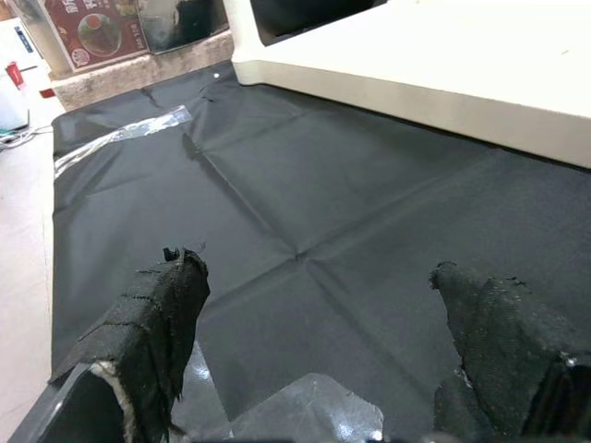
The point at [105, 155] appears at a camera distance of 40.4 cm.
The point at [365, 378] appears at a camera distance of 15.5 cm.
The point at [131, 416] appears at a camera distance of 6.5 cm.
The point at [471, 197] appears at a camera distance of 23.9 cm.
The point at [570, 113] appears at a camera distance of 24.1 cm.
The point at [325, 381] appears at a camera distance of 15.7 cm.
